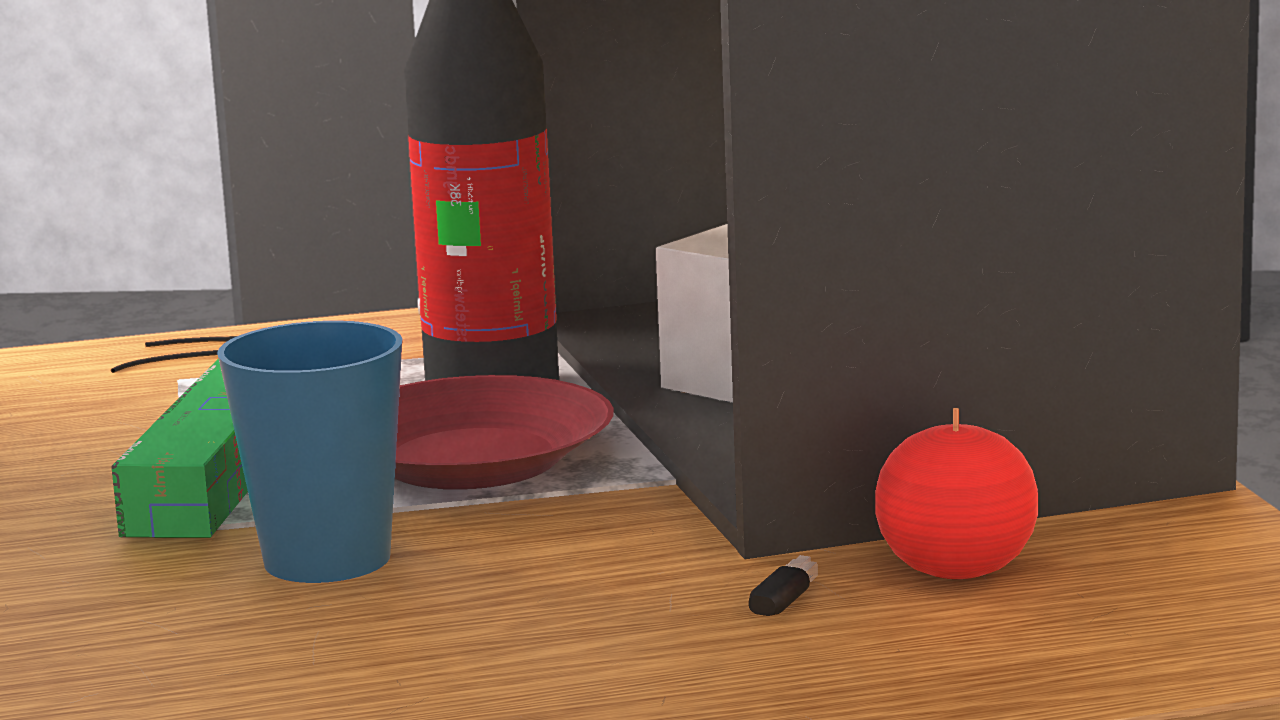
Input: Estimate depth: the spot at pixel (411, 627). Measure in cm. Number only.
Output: 112.1
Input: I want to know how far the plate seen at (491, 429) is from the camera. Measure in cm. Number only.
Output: 136.5
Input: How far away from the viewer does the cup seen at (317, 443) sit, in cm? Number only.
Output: 115.0
